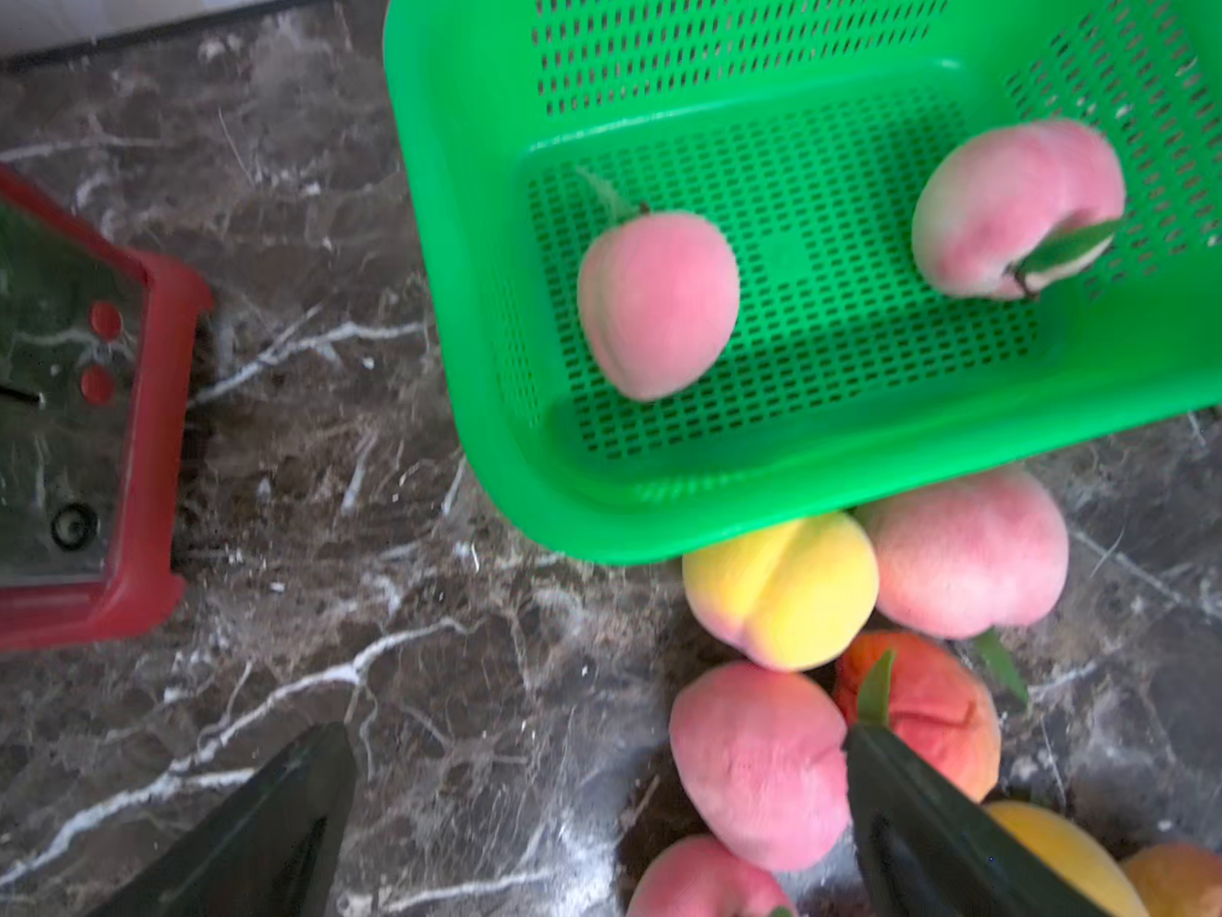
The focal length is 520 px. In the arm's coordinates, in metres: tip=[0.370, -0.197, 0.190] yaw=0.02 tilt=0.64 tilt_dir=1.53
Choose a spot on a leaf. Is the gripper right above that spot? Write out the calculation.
Leaf: at (994, 654)
Going straight down, the gripper lands at: (581, 621)
Offset right in the picture ≈ 0.182 m
Offset up in the picture ≈ -0.010 m
Picture right, in the arm's axes = (cos(yaw), sin(yaw)) = (cos(0.02), sin(0.02)) = (1.000, 0.020)
Picture up, in the arm's axes = (-sin(yaw), cos(yaw)) = (-0.020, 1.000)
Move = offset right × picture right + offset up × picture up = 0.182 × (1.000, 0.020) + (-0.010) × (-0.020, 1.000) = (0.182, -0.006) m
Target = tip + move = (0.370, -0.197) + (0.182, -0.006) = (0.552, -0.203) m
Length of the move = √(0.182² + (-0.006)²) = 0.182 m
Lined up (within 0.02 m)? 0.182 ≥ 0.02, so no
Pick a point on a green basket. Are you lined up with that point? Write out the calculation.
Green basket: at (780, 119)
Going straight down, the gripper lands at: (581, 621)
Offset right in the picture ≈ 0.121 m
Offset up in the picture ≈ 0.276 m
Picture right, in the arm's axes = (cos(yaw), sin(yaw)) = (cos(0.02), sin(0.02)) = (1.000, 0.020)
Picture up, in the arm's axes = (-sin(yaw), cos(yaw)) = (-0.020, 1.000)
Move = offset right × picture right + offset up × picture up = 0.121 × (1.000, 0.020) + 0.276 × (-0.020, 1.000) = (0.115, 0.278) m
Target = tip + move = (0.370, -0.197) + (0.115, 0.278) = (0.485, 0.081) m
Length of the move = √(0.115² + 0.278²) = 0.301 m
Lined up (within 0.02 m)? 0.301 ≥ 0.02, so no
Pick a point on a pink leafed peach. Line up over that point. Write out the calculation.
Pink leafed peach: at (1030, 183)
Going straight down, the gripper lands at: (581, 621)
Offset right in the picture ≈ 0.202 m
Offset up in the picture ≈ 0.186 m
Picture right, in the arm's axes = (cos(yaw), sin(yaw)) = (cos(0.02), sin(0.02)) = (1.000, 0.020)
Picture up, in the arm's axes = (-sin(yaw), cos(yaw)) = (-0.020, 1.000)
Move = offset right × picture right + offset up × picture up = 0.202 × (1.000, 0.020) + 0.186 × (-0.020, 1.000) = (0.198, 0.190) m
Target = tip + move = (0.370, -0.197) + (0.198, 0.190) = (0.568, -0.007) m
Length of the move = √(0.198² + 0.190²) = 0.274 m
Lined up before moving (within 0.02 m)? 0.274 ≥ 0.02, so no
